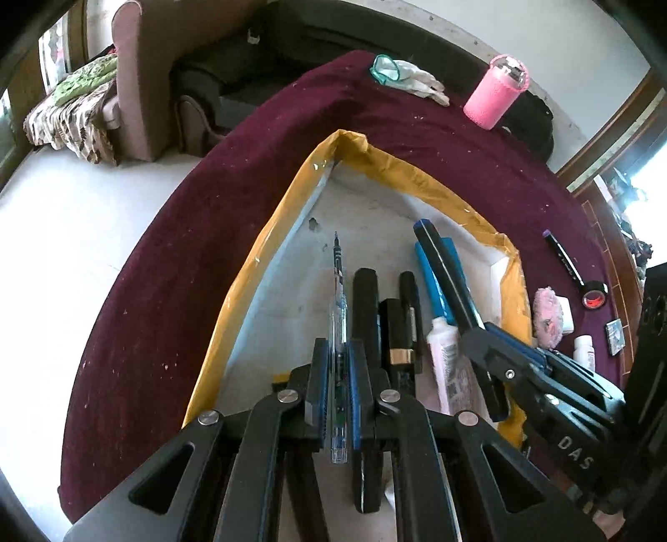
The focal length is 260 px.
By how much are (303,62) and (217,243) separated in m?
1.377

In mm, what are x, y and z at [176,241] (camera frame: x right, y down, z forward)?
(-97, -24, 133)

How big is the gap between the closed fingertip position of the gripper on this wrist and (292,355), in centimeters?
2.3

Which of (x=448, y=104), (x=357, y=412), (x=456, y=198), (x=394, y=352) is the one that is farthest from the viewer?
(x=448, y=104)

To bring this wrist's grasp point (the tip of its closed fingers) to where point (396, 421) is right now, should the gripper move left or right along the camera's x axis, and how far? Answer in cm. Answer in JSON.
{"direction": "right", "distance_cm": 1.9}

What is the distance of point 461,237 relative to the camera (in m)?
0.198

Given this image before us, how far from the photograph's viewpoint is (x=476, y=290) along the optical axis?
0.194m

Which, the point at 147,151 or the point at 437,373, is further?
the point at 147,151

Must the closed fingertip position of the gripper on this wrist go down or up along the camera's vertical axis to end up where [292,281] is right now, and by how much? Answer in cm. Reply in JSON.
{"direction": "up", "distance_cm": 3.5}

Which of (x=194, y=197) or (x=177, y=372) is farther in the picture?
(x=194, y=197)

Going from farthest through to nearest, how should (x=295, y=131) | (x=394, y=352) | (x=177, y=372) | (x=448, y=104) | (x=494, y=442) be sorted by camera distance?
(x=448, y=104) > (x=295, y=131) > (x=394, y=352) > (x=177, y=372) > (x=494, y=442)

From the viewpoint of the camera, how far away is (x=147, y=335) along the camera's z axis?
0.108 meters

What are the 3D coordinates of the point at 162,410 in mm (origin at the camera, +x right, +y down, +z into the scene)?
(-88, 66, 96)

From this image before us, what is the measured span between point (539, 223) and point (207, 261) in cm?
45.0

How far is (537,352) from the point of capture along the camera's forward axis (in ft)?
0.374

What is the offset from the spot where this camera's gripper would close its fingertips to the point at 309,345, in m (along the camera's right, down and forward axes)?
(-0.014, 0.000, 0.006)

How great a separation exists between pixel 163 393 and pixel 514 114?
1.766 m

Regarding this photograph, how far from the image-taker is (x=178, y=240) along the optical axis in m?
0.133

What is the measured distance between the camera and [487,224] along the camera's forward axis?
0.590 ft

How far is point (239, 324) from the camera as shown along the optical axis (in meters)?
0.103

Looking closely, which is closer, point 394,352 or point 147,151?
point 394,352

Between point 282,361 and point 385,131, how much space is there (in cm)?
27.0

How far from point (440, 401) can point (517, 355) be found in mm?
61

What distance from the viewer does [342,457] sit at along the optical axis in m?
0.096

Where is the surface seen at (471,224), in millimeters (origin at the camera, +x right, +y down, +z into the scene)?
(111, -47, 184)

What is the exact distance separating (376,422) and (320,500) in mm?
76

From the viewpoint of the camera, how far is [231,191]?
15.7 centimetres
